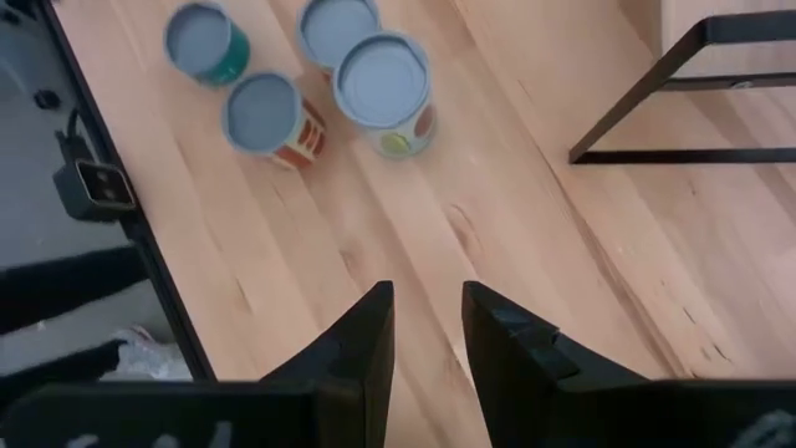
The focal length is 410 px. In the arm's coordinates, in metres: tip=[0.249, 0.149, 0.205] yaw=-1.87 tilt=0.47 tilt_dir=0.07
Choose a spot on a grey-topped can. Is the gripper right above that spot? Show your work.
Grey-topped can: pixel (382, 75)
Where the gripper would land: (459, 271)
Gap right in the picture ≈ -0.048 m
Gap up in the picture ≈ 0.131 m
Picture right, in the arm's axes = (cos(yaw), sin(yaw)) = (cos(-1.87), sin(-1.87)) = (-0.295, -0.956)
Picture up, in the arm's axes = (-sin(yaw), cos(yaw)) = (0.956, -0.295)
Move = gap right × picture right + gap up × picture up = -0.048 × (-0.295, -0.956) + 0.131 × (0.956, -0.295) = (0.139, 0.007) m
Goal = tip + move = (0.249, 0.149) + (0.139, 0.007) = (0.388, 0.156) m
Length of the move = √(0.139² + 0.007²) = 0.139 m
Lined up (within 0.02 m)? 0.139 ≥ 0.02, so no
